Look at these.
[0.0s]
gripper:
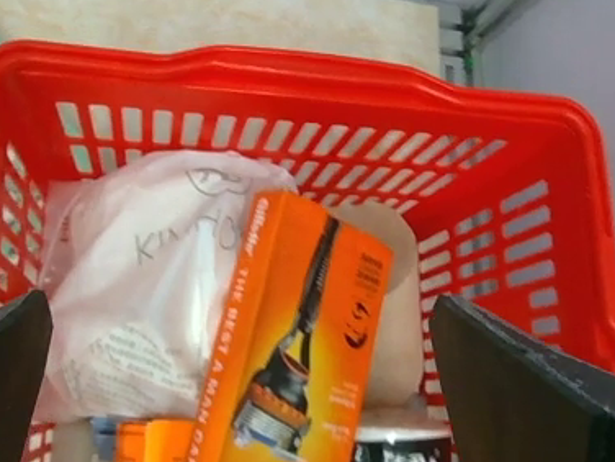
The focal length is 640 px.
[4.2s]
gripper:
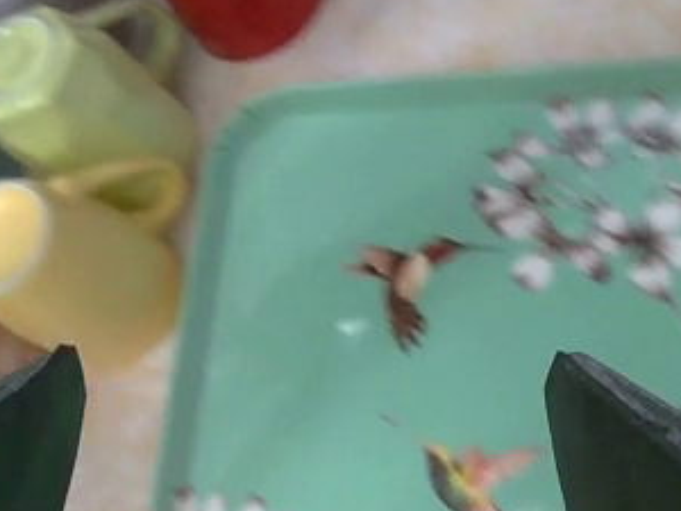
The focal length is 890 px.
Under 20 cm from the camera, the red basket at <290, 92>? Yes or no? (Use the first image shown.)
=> no
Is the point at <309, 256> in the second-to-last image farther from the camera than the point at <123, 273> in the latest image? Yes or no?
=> no
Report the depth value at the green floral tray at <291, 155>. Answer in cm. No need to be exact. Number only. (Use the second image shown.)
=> 48
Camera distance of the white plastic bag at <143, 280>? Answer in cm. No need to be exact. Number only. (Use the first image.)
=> 31
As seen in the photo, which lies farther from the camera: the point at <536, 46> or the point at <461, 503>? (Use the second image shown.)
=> point at <536, 46>
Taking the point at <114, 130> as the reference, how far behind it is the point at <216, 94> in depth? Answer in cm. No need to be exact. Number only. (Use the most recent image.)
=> 7
